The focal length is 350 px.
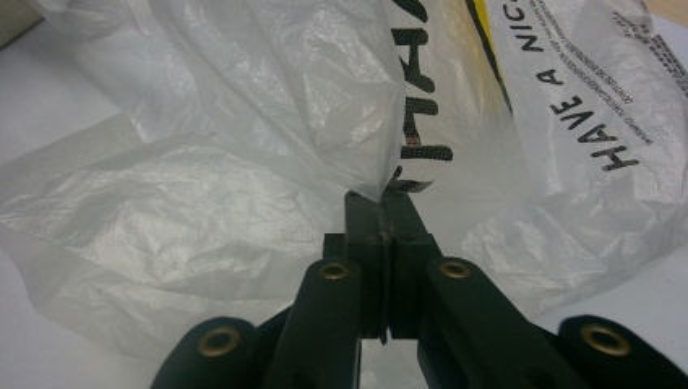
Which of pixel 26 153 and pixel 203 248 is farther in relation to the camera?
pixel 26 153

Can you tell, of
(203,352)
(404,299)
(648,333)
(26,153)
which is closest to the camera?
(203,352)

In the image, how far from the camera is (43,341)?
0.21m

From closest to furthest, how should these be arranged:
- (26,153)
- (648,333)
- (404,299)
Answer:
1. (404,299)
2. (648,333)
3. (26,153)

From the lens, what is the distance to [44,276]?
216 millimetres

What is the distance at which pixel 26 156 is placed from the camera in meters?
0.26

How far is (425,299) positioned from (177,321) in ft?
0.59

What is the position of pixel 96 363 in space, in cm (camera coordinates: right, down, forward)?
(-14.6, 10.1, 20.7)

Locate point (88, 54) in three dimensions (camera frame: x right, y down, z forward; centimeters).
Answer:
(-20.5, -11.3, 28.1)

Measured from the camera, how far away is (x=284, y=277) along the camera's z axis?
0.21 meters

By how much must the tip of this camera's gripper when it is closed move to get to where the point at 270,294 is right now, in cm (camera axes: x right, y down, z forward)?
(-5.2, 5.2, 9.5)

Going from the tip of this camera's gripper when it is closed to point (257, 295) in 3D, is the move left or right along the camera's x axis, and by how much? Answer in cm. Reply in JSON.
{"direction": "left", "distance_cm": 6.0}

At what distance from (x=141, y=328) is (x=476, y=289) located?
206 mm

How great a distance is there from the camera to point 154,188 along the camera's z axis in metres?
0.23

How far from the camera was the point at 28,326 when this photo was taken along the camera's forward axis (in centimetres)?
21.7

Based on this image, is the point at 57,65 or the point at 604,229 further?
the point at 57,65

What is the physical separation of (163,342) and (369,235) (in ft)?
0.56

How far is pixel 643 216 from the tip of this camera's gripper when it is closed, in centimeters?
17.3

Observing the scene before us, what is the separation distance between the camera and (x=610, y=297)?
7.84 inches

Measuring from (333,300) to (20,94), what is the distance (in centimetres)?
35.0

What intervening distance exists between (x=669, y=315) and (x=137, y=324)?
0.30 meters

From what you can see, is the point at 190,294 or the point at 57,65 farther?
the point at 57,65

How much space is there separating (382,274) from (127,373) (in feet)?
0.66

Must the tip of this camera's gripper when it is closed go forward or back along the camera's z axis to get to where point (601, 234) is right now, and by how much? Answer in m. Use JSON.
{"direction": "forward", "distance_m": 0.080}

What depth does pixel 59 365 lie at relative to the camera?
0.21m

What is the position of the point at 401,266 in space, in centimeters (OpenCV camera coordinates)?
(1.3, 1.6, 8.0)

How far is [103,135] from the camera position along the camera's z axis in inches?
10.11
